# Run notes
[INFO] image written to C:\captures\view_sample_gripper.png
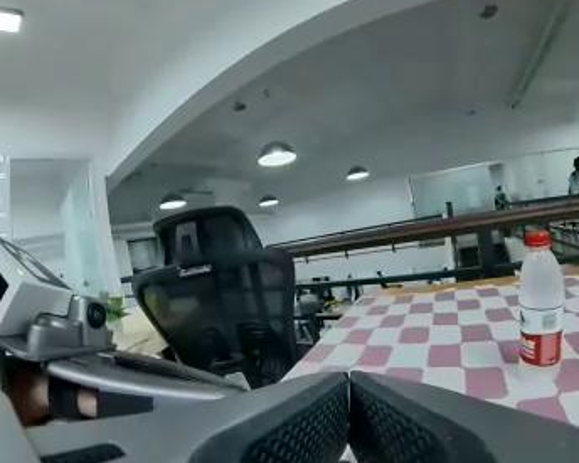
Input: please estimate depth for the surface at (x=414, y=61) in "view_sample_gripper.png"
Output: 287 cm.
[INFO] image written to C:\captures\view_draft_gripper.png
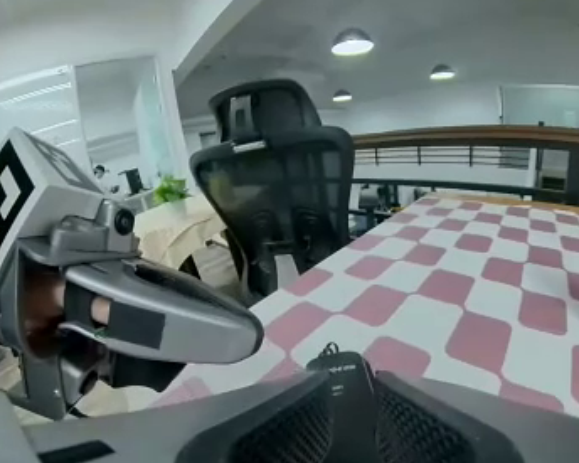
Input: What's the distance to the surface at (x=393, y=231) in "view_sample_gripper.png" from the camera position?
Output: 103 cm.
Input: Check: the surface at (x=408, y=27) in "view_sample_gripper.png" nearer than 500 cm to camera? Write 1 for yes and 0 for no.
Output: 1
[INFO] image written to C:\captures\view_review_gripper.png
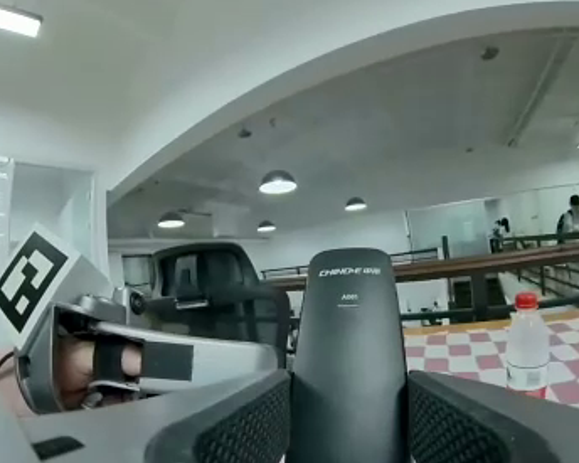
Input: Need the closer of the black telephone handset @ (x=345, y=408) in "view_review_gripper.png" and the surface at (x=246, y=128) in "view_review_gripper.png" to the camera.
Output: The black telephone handset @ (x=345, y=408) in "view_review_gripper.png".
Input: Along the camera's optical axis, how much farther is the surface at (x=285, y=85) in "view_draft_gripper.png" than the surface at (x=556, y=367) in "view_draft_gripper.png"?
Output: 49 cm.
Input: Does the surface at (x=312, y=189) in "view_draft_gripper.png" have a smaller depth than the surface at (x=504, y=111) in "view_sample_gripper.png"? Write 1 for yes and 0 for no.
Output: 1
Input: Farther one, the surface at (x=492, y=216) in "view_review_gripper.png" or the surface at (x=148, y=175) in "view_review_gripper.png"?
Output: The surface at (x=492, y=216) in "view_review_gripper.png".
